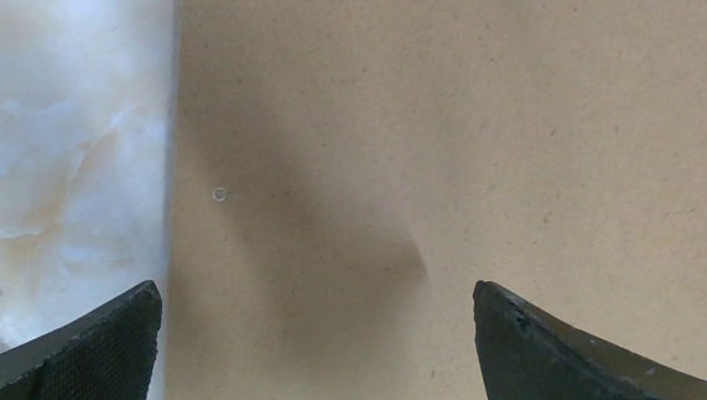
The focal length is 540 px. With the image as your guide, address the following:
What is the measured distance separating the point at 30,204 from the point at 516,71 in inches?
5.94

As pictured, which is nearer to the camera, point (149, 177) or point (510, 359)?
point (510, 359)

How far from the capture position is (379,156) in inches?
6.53

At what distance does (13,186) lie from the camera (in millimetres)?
143

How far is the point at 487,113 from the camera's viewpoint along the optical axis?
17.3 centimetres

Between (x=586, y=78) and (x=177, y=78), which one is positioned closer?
(x=177, y=78)

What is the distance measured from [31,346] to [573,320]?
0.167 metres

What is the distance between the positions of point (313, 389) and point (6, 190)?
109 mm

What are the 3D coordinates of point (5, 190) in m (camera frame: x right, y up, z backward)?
(-0.097, 0.003, -0.142)

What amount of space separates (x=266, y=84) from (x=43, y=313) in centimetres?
9.3

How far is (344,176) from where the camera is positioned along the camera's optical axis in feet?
0.538

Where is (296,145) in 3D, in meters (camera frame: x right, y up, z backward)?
(-0.017, 0.016, -0.160)

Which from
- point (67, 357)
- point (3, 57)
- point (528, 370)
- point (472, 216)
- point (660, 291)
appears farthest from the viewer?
point (660, 291)

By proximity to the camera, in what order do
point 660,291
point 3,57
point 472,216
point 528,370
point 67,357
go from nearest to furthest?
point 67,357 < point 528,370 < point 3,57 < point 472,216 < point 660,291

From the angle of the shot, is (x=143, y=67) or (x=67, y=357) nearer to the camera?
(x=67, y=357)

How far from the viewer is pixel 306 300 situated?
0.166 meters

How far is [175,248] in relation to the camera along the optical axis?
0.155 metres

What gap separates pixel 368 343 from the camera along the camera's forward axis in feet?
0.565

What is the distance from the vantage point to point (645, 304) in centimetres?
19.5

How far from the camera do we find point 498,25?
0.170 metres

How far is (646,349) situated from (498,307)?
0.103 meters

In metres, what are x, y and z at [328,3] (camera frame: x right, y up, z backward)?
(-0.007, 0.057, -0.157)

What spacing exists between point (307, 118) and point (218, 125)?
2.6 centimetres
